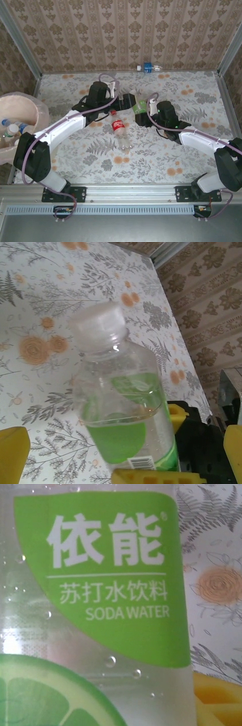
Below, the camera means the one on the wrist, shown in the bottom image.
[request] For a 3 inches opening, is the green lime label seen at column 93, row 567 narrow enough? Yes or no?
[reply] yes
[request] How far is the green lime label seen at column 93, row 567 from me, looking through this camera?
[reply] about 2.0 inches
